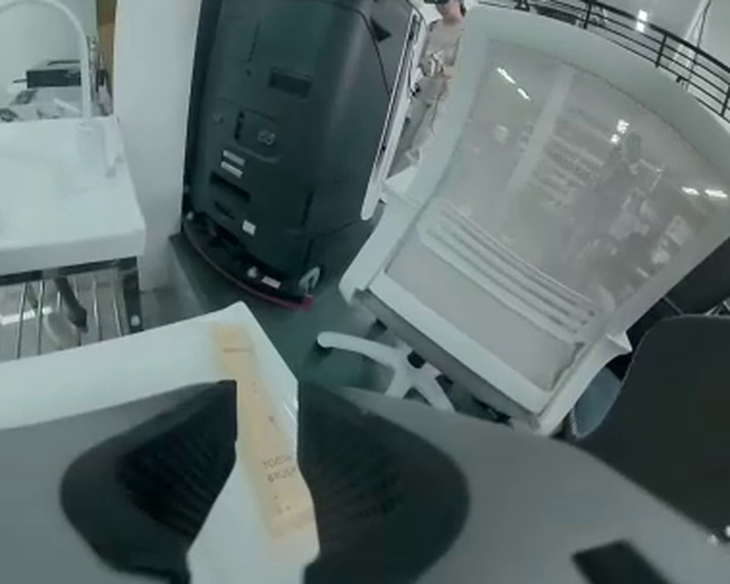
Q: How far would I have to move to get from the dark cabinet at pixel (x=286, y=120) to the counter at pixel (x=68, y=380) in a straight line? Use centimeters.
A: 69.9 cm
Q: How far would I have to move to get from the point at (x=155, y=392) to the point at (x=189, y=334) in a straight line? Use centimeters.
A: 7.6 cm
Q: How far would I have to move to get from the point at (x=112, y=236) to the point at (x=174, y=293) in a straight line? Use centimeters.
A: 90.8 cm
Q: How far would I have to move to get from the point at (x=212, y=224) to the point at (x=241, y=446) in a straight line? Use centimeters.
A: 88.2 cm
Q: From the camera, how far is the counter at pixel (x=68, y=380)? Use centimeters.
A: 17.7 cm
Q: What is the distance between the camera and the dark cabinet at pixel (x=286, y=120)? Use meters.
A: 0.629 m
